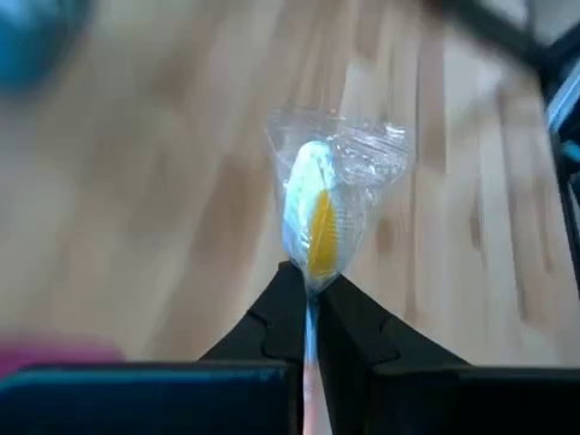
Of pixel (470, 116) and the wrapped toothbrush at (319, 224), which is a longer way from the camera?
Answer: pixel (470, 116)
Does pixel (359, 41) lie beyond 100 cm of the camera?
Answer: nope
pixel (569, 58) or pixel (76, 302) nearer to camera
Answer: pixel (76, 302)
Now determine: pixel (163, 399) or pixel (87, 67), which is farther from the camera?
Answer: pixel (87, 67)
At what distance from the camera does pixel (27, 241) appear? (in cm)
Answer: approx. 21.1 cm
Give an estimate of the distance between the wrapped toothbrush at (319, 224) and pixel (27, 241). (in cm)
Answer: approx. 19.3 cm
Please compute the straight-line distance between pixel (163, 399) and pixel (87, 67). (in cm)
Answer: approx. 30.2 cm
